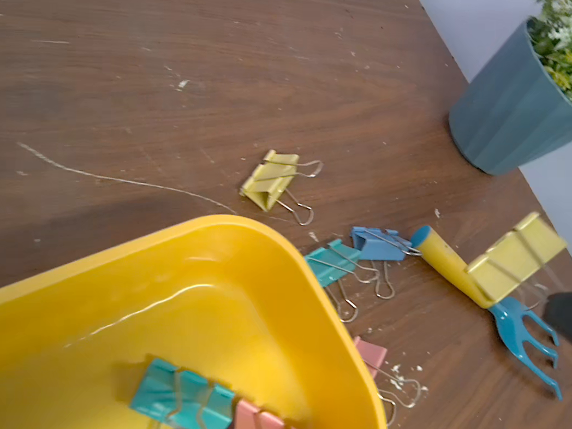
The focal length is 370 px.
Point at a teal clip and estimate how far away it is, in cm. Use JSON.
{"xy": [177, 398], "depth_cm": 19.7}
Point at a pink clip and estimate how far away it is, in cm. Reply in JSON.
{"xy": [374, 352], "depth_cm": 27.3}
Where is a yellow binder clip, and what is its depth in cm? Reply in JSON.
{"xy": [264, 186], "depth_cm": 29.1}
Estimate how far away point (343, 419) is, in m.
0.217
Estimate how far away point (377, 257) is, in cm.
32.5
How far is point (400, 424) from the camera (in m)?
0.279
